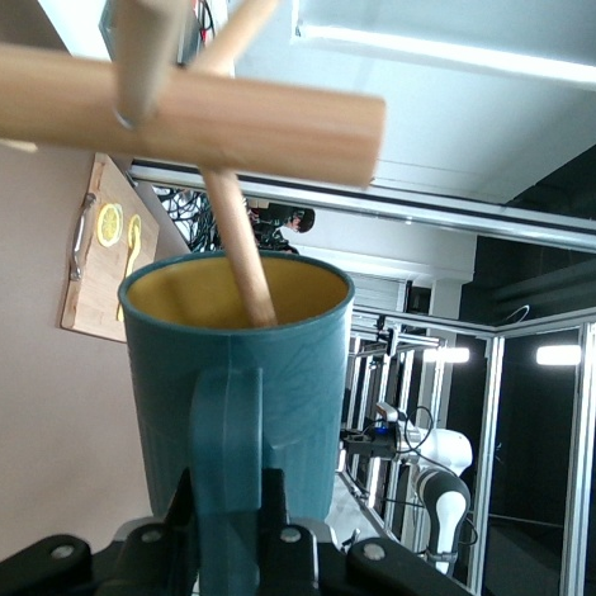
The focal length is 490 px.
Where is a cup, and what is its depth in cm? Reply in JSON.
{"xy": [237, 398], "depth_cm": 13.3}
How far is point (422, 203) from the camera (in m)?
0.756
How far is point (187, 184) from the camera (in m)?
0.769
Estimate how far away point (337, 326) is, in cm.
15.3
